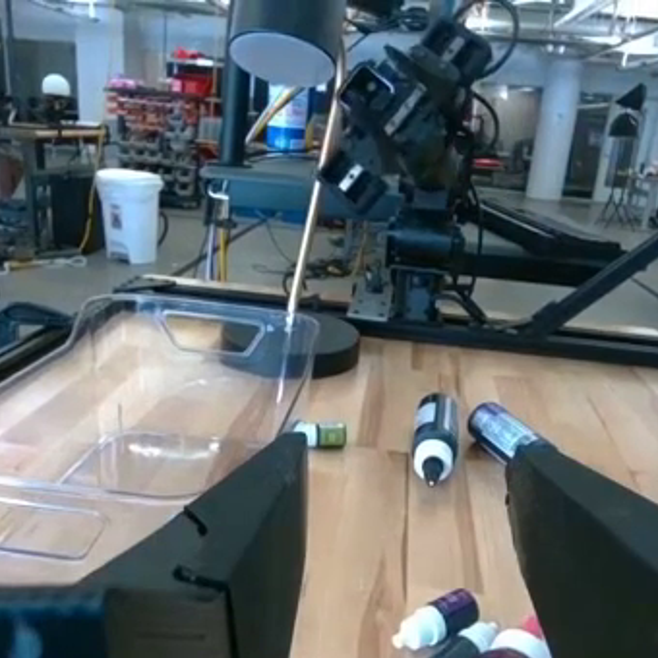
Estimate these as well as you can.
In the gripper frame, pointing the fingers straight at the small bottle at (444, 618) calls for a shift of 3 cm to the right and 17 cm down.
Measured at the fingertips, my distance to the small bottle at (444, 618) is 23 cm.
